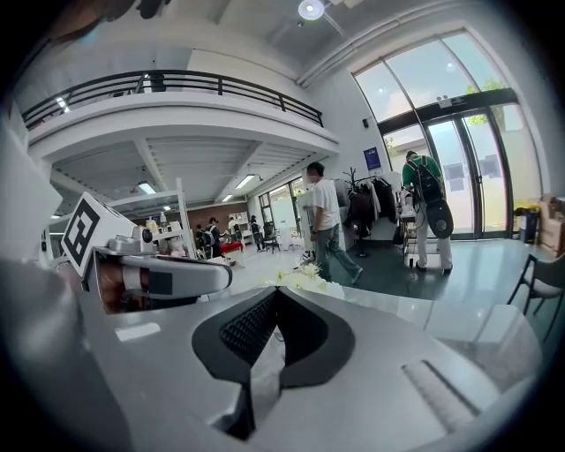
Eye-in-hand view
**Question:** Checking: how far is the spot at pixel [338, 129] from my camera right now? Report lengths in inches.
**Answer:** 110.2

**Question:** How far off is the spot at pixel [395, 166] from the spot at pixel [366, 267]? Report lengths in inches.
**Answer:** 88.6

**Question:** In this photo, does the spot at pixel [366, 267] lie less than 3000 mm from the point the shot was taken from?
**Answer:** Yes

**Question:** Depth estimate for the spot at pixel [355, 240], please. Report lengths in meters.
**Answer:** 3.017

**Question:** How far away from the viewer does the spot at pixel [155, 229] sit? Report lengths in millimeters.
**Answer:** 1092

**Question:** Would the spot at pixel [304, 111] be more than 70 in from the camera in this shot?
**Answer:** Yes

